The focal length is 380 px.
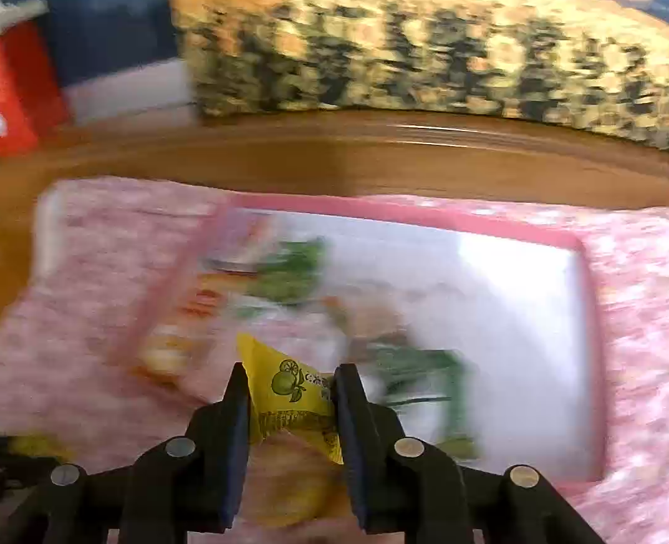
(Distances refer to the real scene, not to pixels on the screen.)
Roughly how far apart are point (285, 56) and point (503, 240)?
22.5 centimetres

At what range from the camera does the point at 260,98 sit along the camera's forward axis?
30.8cm

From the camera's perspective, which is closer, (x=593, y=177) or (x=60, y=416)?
(x=60, y=416)

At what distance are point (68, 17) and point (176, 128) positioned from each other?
32.2cm

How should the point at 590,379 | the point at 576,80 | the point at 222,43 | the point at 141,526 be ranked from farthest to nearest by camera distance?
the point at 222,43 → the point at 576,80 → the point at 590,379 → the point at 141,526

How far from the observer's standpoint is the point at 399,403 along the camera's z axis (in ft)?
0.568

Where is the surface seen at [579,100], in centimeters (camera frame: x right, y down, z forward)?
(21.0, -14.2, 25.1)

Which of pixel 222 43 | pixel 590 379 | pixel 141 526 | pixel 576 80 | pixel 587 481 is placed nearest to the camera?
pixel 141 526

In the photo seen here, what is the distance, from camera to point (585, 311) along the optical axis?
212 millimetres

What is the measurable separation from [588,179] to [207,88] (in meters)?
0.341

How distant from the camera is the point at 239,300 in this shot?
212mm

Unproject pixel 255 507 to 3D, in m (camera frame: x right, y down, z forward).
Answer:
(-0.036, 0.117, 0.161)

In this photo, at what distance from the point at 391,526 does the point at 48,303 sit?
0.321 m

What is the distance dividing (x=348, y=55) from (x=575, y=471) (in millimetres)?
325

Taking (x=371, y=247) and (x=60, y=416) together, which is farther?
(x=371, y=247)

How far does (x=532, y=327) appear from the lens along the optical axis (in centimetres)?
22.1

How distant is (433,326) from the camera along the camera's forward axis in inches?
9.07

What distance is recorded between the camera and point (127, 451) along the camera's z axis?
0.181 metres

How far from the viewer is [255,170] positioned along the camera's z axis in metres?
0.321

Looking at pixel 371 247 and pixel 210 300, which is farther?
pixel 371 247

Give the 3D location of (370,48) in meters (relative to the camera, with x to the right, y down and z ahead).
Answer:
(0.032, -0.177, 0.267)

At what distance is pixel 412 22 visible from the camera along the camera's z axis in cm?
24.8

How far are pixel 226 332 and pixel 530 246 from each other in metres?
0.214
